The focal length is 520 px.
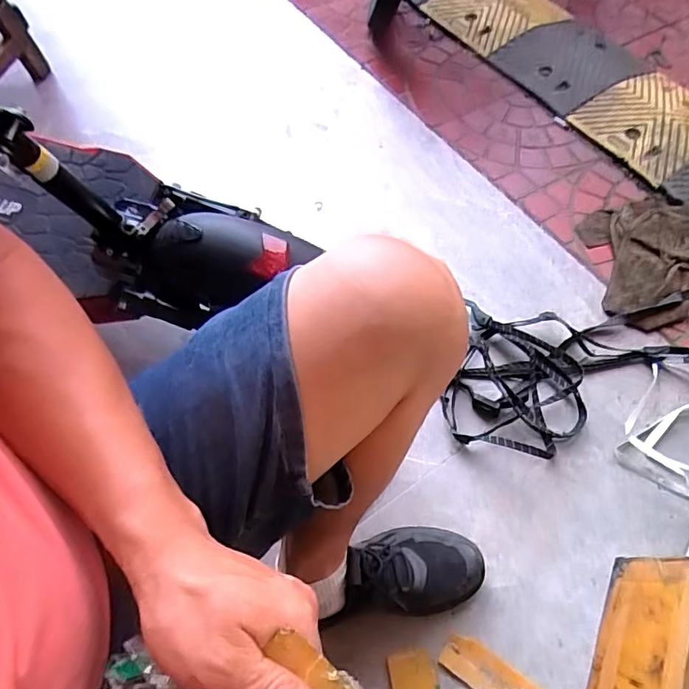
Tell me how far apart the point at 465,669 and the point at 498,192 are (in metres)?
0.79

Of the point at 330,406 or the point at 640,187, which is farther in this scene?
the point at 640,187

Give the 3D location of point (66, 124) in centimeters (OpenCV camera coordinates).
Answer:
(-64.3, -50.8, 131.4)

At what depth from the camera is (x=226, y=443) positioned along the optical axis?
0.38 m

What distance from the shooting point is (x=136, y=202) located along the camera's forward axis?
2.465 ft

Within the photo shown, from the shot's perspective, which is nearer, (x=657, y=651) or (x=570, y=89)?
(x=657, y=651)

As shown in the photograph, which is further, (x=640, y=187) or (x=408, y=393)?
(x=640, y=187)

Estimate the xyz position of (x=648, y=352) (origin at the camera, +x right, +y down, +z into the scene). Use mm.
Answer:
(478, 14, 777)

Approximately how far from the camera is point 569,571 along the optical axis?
65.6 cm

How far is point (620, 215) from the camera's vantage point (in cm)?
92.8

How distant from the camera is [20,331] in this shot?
338mm

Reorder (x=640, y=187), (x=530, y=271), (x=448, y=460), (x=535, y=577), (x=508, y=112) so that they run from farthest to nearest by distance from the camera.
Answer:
1. (x=508, y=112)
2. (x=640, y=187)
3. (x=530, y=271)
4. (x=448, y=460)
5. (x=535, y=577)

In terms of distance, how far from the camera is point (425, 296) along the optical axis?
341 millimetres

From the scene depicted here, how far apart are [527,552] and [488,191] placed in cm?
64.6

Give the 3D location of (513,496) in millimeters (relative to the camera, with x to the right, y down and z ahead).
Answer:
(240, 216, 705)

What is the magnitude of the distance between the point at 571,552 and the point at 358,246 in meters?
0.55

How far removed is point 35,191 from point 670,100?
1222 millimetres

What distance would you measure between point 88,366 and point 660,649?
1.333ft

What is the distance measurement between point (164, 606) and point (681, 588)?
0.31 meters

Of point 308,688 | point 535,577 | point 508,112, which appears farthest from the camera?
point 508,112

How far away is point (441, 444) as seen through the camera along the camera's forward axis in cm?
75.5

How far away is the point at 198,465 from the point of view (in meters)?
0.39

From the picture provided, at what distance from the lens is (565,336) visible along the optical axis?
792 millimetres
